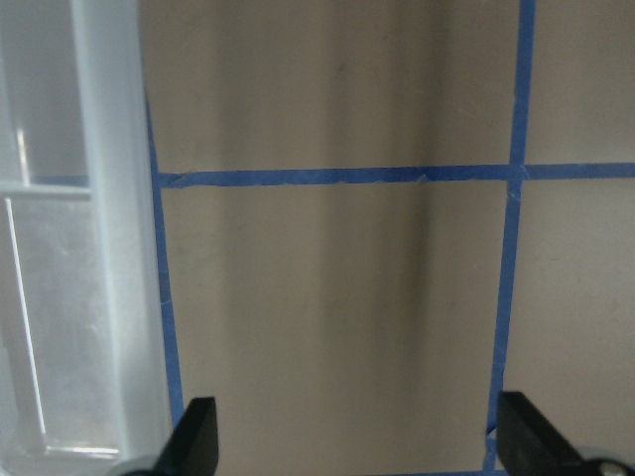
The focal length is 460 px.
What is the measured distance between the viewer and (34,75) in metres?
0.279

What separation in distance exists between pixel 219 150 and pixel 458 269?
180 mm

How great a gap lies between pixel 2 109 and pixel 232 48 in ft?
0.484

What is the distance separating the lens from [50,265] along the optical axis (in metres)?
0.309

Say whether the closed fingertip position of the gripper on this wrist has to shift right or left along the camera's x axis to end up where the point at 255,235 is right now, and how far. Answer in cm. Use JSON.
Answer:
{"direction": "left", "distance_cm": 5.5}

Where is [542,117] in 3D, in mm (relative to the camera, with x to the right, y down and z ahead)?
(143, -77, 295)

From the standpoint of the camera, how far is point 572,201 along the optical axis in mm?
310

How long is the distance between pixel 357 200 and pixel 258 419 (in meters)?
0.181

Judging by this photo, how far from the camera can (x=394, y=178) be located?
302 millimetres

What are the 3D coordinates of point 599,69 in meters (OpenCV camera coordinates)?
(0.176, -0.106, 0.289)

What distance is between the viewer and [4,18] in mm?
270

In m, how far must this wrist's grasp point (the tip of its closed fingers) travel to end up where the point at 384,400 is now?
0.199

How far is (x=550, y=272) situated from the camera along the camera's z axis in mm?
323

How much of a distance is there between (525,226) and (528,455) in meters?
0.218

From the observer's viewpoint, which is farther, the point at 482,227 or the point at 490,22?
the point at 482,227

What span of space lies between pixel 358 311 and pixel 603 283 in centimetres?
17.5

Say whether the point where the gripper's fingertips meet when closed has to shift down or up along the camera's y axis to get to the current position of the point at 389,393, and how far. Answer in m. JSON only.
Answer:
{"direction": "down", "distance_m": 0.058}

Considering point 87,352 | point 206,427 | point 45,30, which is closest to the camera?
point 206,427

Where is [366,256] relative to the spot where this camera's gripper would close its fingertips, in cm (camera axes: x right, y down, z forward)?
(2.0, -4.5, 15.5)

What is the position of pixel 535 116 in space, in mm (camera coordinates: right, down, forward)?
(138, -78, 295)

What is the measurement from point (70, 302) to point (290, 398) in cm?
16.8

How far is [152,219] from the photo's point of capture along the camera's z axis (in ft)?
0.997

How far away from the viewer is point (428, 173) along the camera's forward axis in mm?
302

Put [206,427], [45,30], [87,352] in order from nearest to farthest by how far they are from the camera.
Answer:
[206,427]
[45,30]
[87,352]

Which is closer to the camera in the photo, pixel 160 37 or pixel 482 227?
pixel 160 37

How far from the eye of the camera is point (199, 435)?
0.125 m

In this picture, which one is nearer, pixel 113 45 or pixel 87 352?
pixel 113 45
